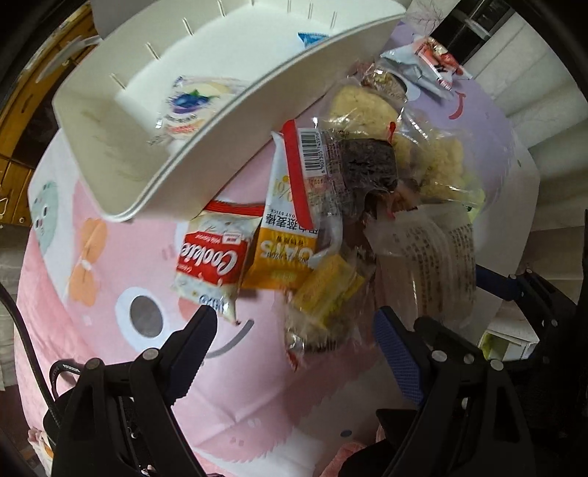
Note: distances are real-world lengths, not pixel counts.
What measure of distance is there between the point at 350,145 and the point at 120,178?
0.579 ft

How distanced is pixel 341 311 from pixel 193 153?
12.5 cm

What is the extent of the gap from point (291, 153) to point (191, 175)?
0.074 m

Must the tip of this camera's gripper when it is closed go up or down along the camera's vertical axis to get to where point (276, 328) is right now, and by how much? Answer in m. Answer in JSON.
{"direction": "down", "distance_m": 0.030}

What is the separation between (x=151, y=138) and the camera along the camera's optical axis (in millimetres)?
176

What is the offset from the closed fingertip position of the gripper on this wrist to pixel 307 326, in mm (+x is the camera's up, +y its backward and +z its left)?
(-15, -10, -10)

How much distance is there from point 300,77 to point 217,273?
14.4 centimetres

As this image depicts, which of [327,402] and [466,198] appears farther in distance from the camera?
[327,402]

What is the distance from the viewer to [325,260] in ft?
0.468

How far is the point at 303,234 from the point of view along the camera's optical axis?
0.523 ft

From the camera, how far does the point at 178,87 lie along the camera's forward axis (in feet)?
0.459

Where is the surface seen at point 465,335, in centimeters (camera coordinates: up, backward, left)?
(-9.5, -18.1, -18.9)

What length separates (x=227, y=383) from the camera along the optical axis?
0.568ft

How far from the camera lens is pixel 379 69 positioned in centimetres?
14.9

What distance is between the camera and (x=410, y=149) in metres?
0.154

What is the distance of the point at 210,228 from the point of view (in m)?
0.159

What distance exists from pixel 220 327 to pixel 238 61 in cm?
27.5

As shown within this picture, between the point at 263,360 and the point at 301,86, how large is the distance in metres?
0.218

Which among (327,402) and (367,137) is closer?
(367,137)

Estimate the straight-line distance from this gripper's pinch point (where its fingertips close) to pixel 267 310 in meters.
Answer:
0.052

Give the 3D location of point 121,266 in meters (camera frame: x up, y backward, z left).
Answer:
(-0.017, -0.173, 0.167)

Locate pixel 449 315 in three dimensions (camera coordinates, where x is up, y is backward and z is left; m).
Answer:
(-0.051, -0.138, -0.120)

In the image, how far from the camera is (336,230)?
15.3 centimetres

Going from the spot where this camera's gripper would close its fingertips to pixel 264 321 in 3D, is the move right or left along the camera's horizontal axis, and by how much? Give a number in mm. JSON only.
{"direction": "left", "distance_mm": 23}

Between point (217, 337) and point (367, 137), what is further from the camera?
point (217, 337)
